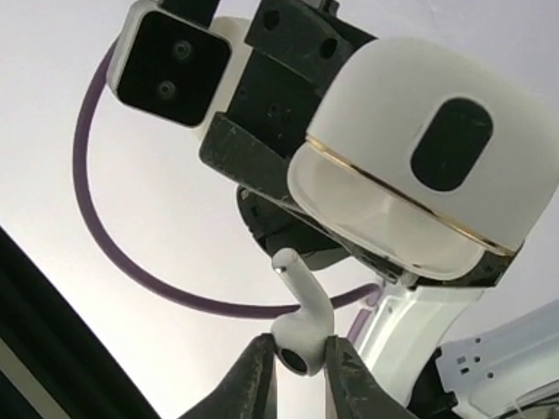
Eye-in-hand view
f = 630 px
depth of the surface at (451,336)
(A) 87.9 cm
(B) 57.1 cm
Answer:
A
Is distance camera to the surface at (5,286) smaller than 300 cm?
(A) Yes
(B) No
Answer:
A
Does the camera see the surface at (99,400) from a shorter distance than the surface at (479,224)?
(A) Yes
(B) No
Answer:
B
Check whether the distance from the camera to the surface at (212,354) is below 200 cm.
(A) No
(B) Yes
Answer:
B
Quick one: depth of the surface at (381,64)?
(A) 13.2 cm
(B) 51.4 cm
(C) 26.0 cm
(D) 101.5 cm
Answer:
A
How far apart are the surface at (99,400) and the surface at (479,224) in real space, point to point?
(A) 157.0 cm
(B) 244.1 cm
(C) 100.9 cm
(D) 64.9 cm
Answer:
B
